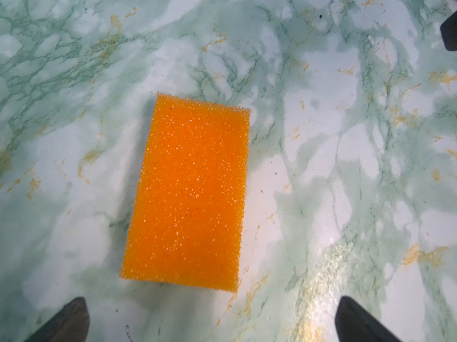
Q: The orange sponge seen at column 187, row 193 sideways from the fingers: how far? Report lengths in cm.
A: left 1.3 centimetres
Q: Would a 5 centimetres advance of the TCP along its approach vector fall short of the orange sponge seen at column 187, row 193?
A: yes
